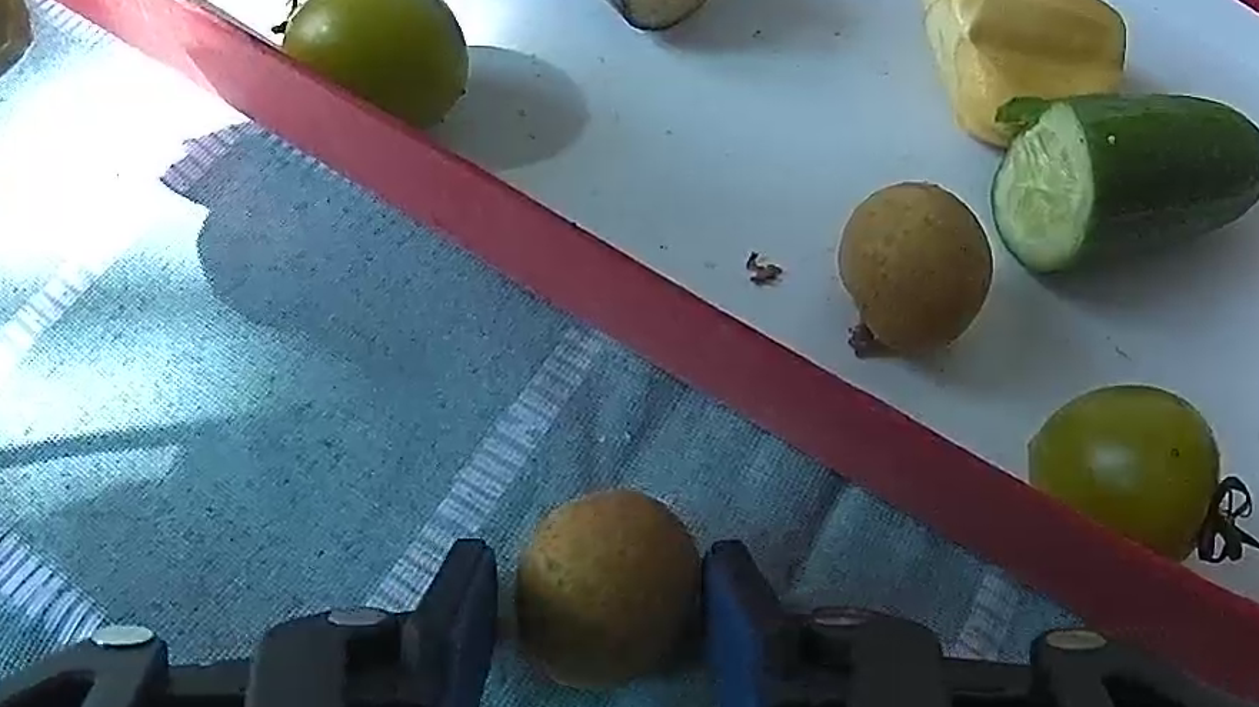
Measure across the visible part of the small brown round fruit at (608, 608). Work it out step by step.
True span ≈ 3.0 cm
Endpoints: (608, 489), (608, 687)
Span in pixels = 687 - 489 = 198 px
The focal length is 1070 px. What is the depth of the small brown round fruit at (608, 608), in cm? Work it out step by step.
Distance = focal length * true span / span in pixels = 1070 * 3.0 / 198 = 16.2 cm
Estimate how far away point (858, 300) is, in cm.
19.0
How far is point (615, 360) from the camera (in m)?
0.195
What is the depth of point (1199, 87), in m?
0.248
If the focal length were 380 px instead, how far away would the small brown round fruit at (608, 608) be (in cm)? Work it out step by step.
Distance = focal length * true span / span in pixels = 380 * 3.0 / 198 = 5.8 cm
